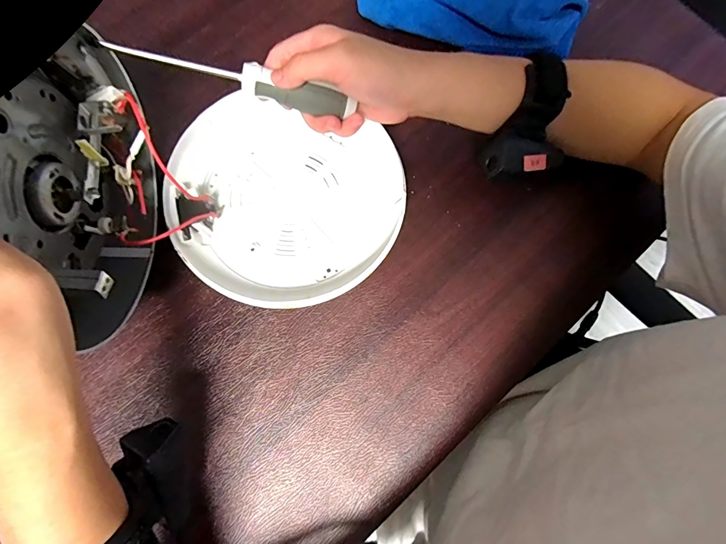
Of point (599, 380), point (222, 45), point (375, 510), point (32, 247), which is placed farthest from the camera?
point (222, 45)

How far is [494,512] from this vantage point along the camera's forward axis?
0.27m

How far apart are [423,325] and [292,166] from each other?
19.0cm

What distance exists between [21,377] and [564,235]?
0.40 metres

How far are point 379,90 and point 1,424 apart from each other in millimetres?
273

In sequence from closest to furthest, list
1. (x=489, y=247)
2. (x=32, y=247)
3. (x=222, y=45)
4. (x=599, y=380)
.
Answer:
(x=32, y=247) → (x=599, y=380) → (x=489, y=247) → (x=222, y=45)

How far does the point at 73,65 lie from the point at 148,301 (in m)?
0.19

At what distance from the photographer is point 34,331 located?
0.16 m

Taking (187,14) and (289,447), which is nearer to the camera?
(289,447)

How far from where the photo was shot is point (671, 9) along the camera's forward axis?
42.3 centimetres

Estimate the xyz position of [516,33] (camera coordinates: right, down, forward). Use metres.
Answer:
(0.150, -0.233, 0.370)

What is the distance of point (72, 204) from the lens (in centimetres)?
25.6

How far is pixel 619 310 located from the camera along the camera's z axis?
1.552ft

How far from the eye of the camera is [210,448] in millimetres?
315

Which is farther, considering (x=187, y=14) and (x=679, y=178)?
(x=187, y=14)

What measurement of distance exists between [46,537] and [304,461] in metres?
0.17

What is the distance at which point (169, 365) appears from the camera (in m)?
0.33

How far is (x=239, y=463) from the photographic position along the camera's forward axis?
313 mm

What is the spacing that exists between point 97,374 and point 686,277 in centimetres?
50.7

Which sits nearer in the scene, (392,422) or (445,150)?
(392,422)

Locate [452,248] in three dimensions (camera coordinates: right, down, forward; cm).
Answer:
(8.3, -2.2, 35.4)

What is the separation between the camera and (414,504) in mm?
441

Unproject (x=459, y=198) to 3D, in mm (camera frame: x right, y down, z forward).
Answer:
(93, -71, 366)
